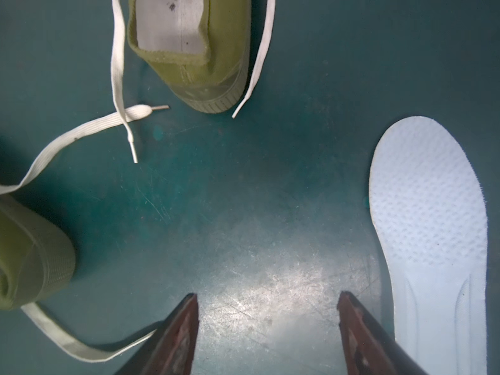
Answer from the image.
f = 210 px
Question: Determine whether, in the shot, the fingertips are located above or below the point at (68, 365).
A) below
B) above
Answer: B) above

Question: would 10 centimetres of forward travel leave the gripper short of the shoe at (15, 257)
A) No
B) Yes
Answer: A) No

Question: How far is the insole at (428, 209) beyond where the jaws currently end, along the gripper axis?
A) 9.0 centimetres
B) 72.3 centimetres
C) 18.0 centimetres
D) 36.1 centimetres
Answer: A) 9.0 centimetres

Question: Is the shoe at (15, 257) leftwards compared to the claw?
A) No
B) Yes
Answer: B) Yes

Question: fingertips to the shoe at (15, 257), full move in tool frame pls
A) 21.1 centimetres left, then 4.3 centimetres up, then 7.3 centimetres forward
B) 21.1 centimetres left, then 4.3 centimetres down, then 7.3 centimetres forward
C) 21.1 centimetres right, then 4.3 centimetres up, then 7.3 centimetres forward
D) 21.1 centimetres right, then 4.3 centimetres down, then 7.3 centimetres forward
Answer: B) 21.1 centimetres left, then 4.3 centimetres down, then 7.3 centimetres forward

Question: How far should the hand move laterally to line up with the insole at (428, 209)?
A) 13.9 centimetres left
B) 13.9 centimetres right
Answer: B) 13.9 centimetres right

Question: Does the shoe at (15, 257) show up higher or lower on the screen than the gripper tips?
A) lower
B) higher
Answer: B) higher

